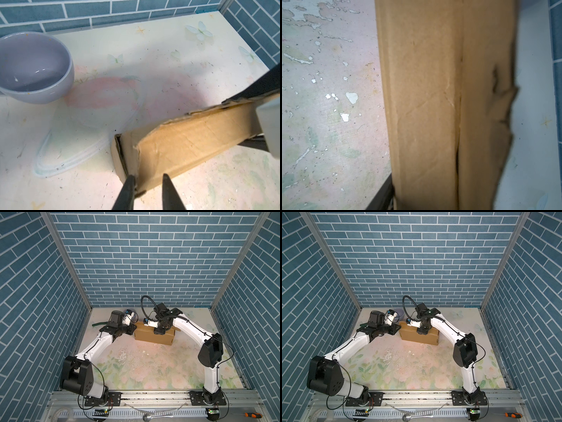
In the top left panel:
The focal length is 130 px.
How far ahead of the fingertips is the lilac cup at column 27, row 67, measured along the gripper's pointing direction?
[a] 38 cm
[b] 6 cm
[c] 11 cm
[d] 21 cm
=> [d] 21 cm
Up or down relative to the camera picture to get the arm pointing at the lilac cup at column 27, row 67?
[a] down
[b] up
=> [b] up
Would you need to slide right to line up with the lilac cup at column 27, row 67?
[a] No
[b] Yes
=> [a] No
